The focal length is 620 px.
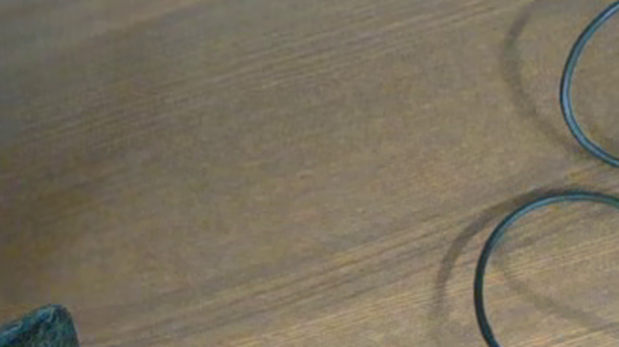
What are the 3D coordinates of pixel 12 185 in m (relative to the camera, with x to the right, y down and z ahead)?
(-0.239, 0.009, 0.531)

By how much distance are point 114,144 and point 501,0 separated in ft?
1.074

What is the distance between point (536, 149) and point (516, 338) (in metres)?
0.126

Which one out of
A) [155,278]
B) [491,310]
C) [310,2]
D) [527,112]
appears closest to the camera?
[491,310]

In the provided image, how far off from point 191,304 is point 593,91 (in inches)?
12.65

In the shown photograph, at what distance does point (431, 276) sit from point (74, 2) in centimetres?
40.6

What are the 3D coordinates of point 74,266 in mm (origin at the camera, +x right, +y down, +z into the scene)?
(-174, 69, 490)

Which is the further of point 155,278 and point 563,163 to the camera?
point 155,278

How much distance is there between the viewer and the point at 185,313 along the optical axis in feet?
1.483

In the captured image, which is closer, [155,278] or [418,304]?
[418,304]

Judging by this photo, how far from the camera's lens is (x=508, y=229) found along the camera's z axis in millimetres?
399

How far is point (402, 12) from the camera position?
47.2 cm

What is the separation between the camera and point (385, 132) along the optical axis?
0.446m

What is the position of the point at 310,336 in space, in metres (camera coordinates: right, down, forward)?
(0.002, 0.108, 0.419)

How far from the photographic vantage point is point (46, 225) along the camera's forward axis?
509 millimetres

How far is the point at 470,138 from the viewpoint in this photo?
425 mm

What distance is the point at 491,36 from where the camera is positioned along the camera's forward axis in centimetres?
44.4

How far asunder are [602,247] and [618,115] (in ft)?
0.305

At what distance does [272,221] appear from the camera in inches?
17.81

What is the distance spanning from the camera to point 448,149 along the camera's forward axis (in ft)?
1.404

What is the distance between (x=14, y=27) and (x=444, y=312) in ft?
1.517

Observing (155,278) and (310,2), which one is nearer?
(155,278)

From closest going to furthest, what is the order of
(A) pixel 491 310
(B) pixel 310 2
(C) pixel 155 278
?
(A) pixel 491 310 → (C) pixel 155 278 → (B) pixel 310 2
